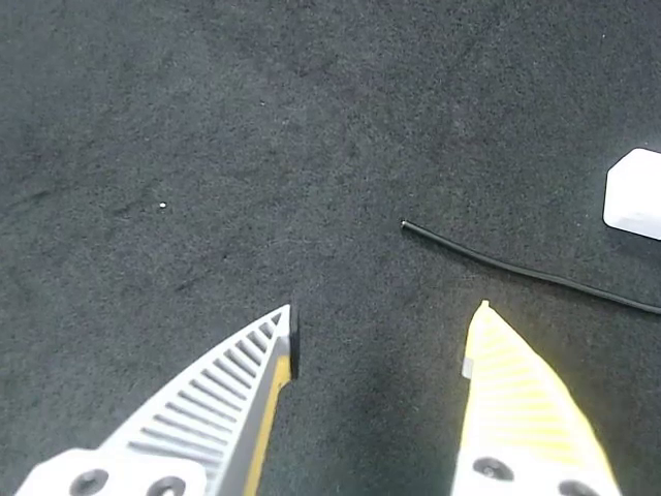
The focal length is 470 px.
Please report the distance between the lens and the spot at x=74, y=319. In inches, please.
Somewhere near 6.7 inches.
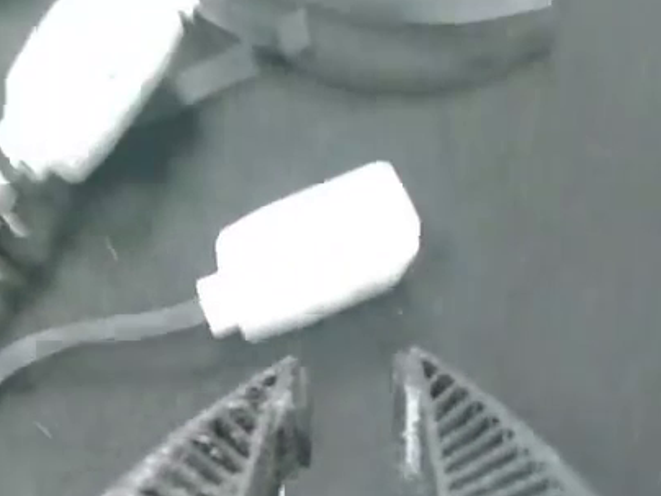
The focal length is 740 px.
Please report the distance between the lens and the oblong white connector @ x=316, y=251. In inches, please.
Somewhere near 7.2 inches.
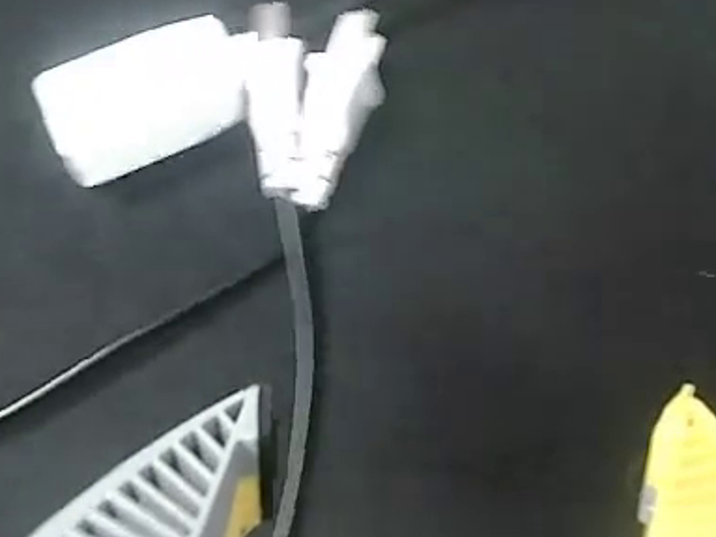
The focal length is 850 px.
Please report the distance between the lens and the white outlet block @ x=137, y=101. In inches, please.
Somewhere near 8.5 inches.
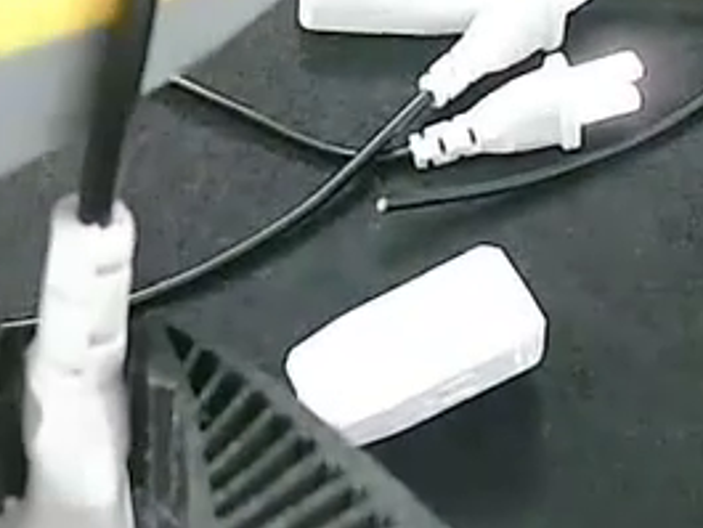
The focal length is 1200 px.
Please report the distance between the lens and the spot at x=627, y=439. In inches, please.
Somewhere near 10.5 inches.
